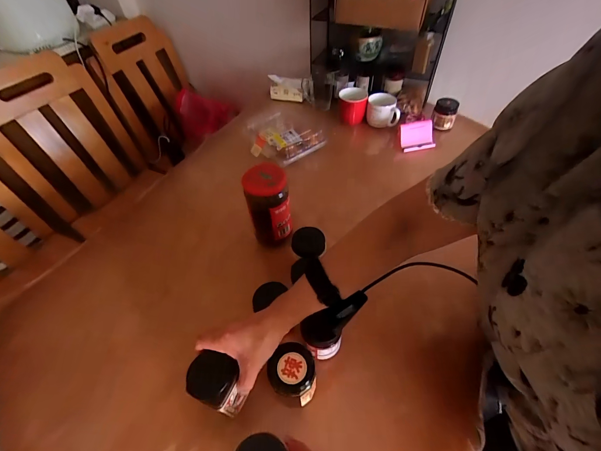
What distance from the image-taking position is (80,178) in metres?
1.16

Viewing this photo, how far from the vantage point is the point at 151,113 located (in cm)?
130.2

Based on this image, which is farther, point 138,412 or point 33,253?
point 33,253

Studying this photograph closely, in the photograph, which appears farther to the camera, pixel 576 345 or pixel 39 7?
pixel 39 7

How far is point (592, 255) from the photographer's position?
0.653ft

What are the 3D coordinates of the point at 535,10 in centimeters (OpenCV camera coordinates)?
(60.0, -54.9, 75.7)

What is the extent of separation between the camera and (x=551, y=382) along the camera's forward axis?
22.0 centimetres

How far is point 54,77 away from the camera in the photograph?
40.03 inches

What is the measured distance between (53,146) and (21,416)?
3.133 feet

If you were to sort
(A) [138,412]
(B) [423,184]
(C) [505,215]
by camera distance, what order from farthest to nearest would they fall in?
(A) [138,412]
(B) [423,184]
(C) [505,215]

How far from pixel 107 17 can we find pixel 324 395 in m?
1.55

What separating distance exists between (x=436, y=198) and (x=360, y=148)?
627mm

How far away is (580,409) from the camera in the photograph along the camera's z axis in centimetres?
20.2

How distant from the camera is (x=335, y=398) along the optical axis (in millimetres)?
470

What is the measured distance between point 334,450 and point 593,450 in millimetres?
328

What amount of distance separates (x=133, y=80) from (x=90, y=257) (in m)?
0.92

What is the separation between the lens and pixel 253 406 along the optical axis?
0.47 metres

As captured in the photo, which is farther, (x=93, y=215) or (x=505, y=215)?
(x=93, y=215)

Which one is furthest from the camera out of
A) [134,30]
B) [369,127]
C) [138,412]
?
[134,30]

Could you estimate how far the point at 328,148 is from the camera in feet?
2.84

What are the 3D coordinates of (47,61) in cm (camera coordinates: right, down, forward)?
(-84.4, -54.7, 99.4)

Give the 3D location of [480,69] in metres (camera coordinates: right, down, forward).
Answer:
(0.534, -0.464, 0.881)

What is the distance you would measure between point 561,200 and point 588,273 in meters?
0.05
